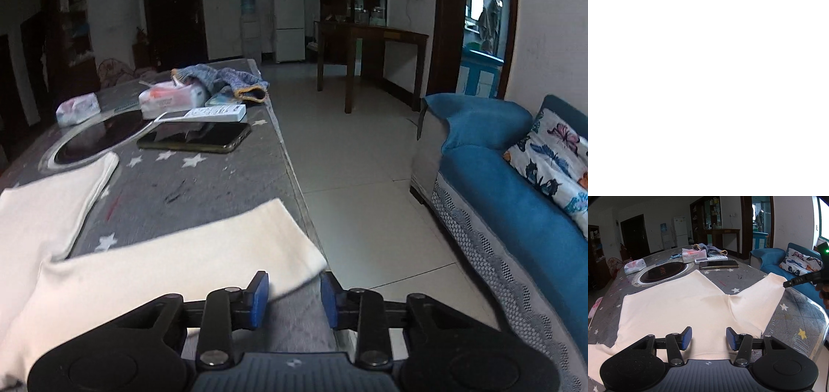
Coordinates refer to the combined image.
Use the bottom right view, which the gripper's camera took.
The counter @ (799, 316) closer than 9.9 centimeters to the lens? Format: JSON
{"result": false}
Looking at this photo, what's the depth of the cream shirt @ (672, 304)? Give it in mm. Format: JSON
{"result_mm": 265}
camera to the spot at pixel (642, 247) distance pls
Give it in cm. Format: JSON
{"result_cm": 359}
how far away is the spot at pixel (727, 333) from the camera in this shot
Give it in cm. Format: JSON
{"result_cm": 13}
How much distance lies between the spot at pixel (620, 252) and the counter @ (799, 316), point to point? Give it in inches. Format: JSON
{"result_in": 186}
